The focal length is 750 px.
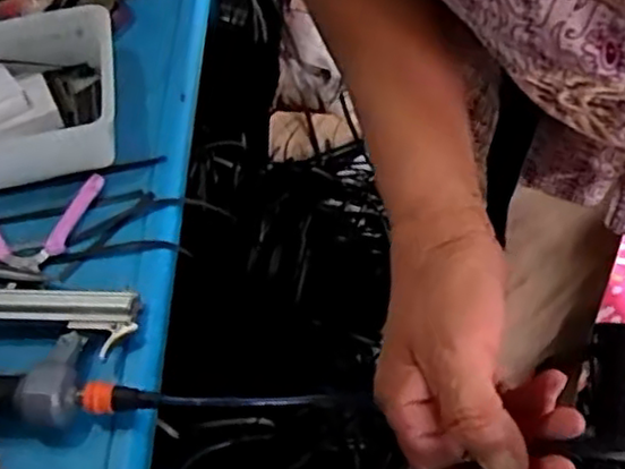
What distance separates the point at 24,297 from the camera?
0.733m

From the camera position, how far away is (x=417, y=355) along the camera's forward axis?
1.008 ft

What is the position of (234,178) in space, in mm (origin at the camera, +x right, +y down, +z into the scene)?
(-139, -99, 1338)

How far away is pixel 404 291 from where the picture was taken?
1.033ft

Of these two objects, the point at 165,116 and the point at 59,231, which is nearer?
the point at 59,231

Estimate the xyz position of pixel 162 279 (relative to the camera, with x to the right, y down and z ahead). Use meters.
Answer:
(-0.151, 0.045, 0.747)

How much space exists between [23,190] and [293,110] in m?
0.629

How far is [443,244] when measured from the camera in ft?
1.030

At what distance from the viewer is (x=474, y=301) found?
0.304 meters

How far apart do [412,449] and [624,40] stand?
183 millimetres

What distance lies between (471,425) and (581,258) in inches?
14.06

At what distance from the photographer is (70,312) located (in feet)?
2.308

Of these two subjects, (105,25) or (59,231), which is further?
(105,25)

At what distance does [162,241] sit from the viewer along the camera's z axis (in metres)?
0.765

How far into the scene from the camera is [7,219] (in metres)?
0.794

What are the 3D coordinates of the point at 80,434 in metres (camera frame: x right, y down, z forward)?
(-0.204, 0.177, 0.650)

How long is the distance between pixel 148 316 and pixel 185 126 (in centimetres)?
25.7

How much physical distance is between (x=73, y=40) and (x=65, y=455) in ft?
1.702

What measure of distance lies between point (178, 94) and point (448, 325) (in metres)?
0.656

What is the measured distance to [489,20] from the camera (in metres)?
0.245
